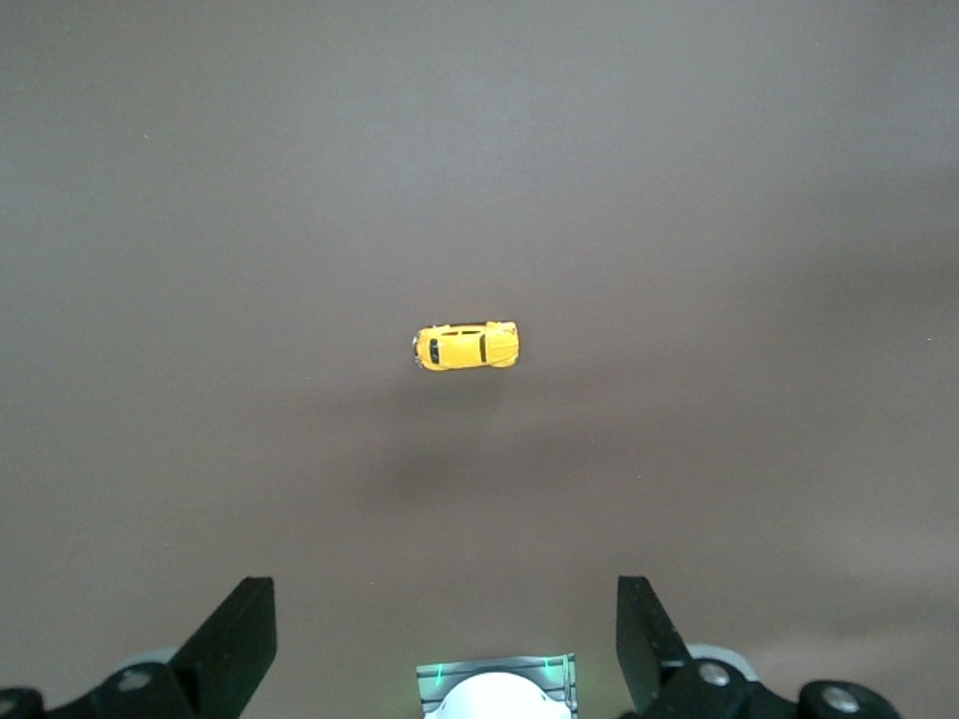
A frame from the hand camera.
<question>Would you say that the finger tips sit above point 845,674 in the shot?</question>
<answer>yes</answer>
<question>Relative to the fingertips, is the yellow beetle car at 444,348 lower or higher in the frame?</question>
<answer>higher</answer>
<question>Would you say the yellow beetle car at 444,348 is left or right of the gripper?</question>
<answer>left</answer>
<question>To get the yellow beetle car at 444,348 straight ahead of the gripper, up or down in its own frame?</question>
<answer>up</answer>
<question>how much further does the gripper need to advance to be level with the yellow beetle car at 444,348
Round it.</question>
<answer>43 cm</answer>
